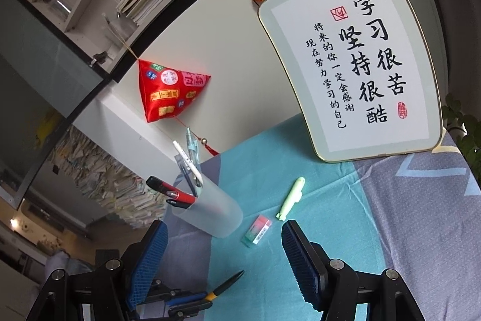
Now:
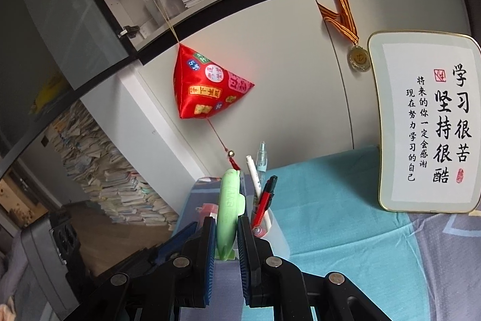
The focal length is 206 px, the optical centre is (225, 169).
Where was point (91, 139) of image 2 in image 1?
[94, 156]
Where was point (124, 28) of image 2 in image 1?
[93, 58]
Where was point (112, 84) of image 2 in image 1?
[95, 105]
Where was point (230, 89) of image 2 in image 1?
[187, 86]
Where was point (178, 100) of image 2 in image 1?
[145, 108]
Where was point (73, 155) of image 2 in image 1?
[83, 175]
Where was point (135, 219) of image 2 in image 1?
[151, 221]
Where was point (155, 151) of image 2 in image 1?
[146, 153]
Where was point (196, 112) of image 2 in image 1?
[160, 114]
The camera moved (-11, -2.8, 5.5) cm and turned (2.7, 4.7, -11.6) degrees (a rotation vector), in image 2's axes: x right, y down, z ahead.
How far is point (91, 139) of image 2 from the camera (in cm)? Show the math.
Same point in image 1: (94, 156)
Lens distortion: too large to triangulate
Depth ~ 85.2 cm
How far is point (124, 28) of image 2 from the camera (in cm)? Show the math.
Same point in image 1: (93, 58)
Lens distortion: too large to triangulate
Depth ~ 45.5 cm
